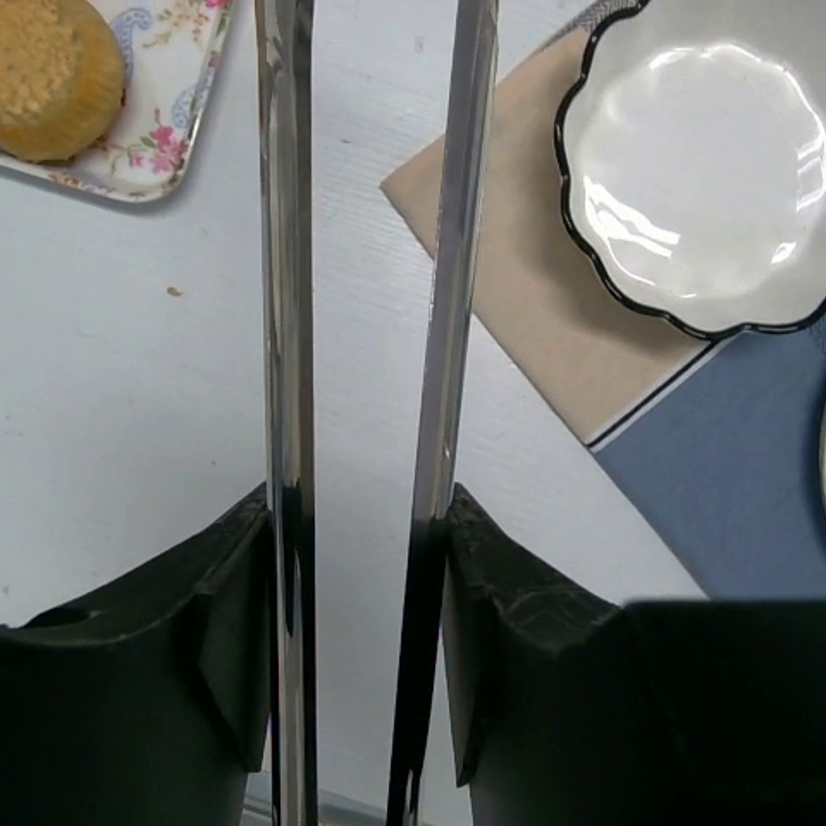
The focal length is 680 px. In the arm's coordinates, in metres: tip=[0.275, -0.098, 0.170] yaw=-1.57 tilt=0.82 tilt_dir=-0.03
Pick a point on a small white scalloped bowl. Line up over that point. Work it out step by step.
Small white scalloped bowl: at (745, 155)
Spot straight below the gripper: (369, 433)
Gap right in the image ≈ 0.159 m
Gap up in the image ≈ 0.120 m
Image right, in the arm's axes = (cos(yaw), sin(yaw)) = (cos(-1.57), sin(-1.57)) = (0.001, -1.000)
Image up, in the arm's axes = (-sin(yaw), cos(yaw)) = (1.000, 0.001)
Move = gap right × image right + gap up × image up = 0.159 × (0.001, -1.000) + 0.120 × (1.000, 0.001) = (0.120, -0.159) m
Goal = tip + move = (0.275, -0.098) + (0.120, -0.159) = (0.395, -0.257) m
Length of the move = √(0.120² + (-0.159)²) = 0.199 m
Lined up before moving (within 0.02 m)? 0.199 ≥ 0.02, so no
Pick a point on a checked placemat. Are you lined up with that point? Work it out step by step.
Checked placemat: at (711, 448)
Spot straight below the gripper: (369, 433)
Gap right in the image ≈ 0.154 m
Gap up in the image ≈ -0.005 m
Image right, in the arm's axes = (cos(yaw), sin(yaw)) = (cos(-1.57), sin(-1.57)) = (0.001, -1.000)
Image up, in the arm's axes = (-sin(yaw), cos(yaw)) = (1.000, 0.001)
Move = gap right × image right + gap up × image up = 0.154 × (0.001, -1.000) + (-0.005) × (1.000, 0.001) = (-0.005, -0.154) m
Goal = tip + move = (0.275, -0.098) + (-0.005, -0.154) = (0.270, -0.252) m
Length of the move = √((-0.005)² + (-0.154)²) = 0.154 m
Lined up (within 0.02 m)? 0.154 ≥ 0.02, so no
